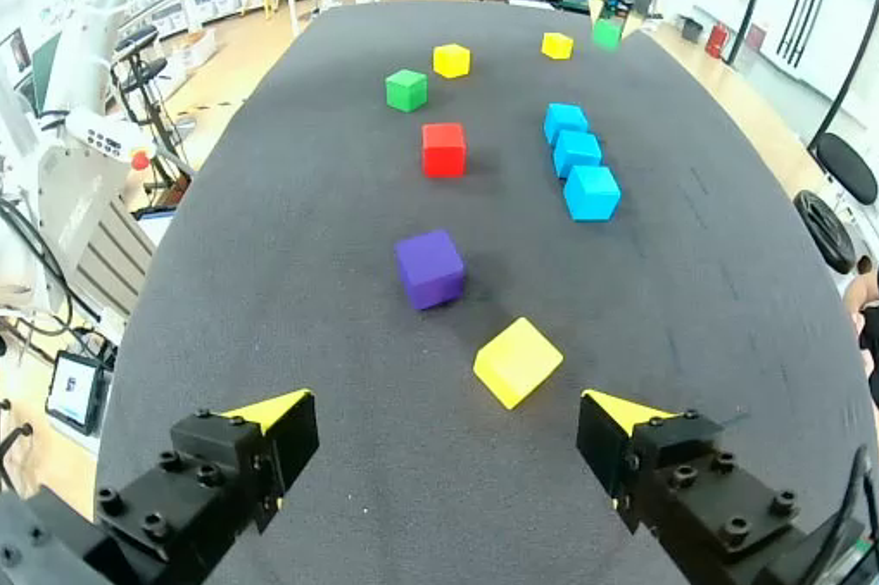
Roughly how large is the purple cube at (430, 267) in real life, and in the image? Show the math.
True size ~ 4.1 cm
Opposite edges: (420, 235), (443, 304)
Size in the image = sqrt((443 - 420)**2 + (304 - 235)**2) = 73 px
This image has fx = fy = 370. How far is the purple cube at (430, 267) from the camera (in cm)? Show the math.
Distance = focal length * true size / size in the image = 370 * 4.1 / 73 = 20.8 cm
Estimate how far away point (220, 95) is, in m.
1.814
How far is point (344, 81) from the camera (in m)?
0.363
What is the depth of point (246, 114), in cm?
32.9
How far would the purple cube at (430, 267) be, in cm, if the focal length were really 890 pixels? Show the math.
Distance = focal length * true size / size in the image = 890 * 4.1 / 73 = 50.0 cm
